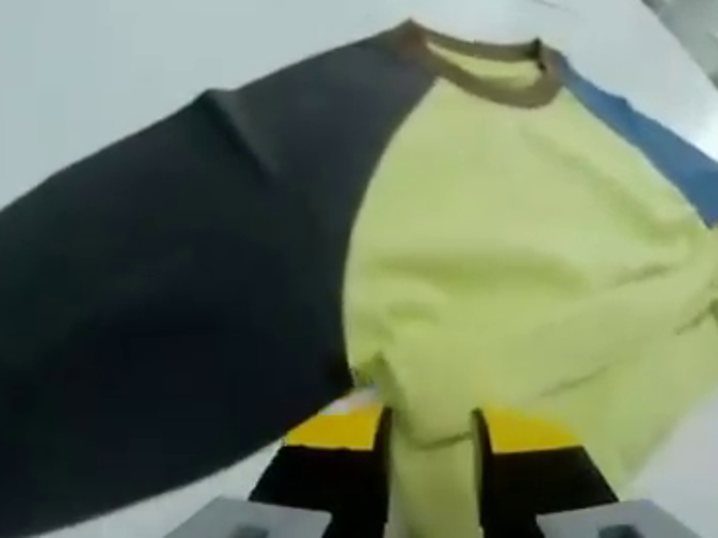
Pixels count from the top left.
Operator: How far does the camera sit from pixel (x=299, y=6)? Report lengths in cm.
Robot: about 23 cm
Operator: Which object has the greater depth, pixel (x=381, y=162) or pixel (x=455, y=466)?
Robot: pixel (x=381, y=162)
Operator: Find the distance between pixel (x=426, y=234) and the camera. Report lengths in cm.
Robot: about 17 cm
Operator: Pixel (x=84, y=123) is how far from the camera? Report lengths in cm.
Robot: about 15 cm
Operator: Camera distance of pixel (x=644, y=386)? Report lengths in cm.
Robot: about 17 cm
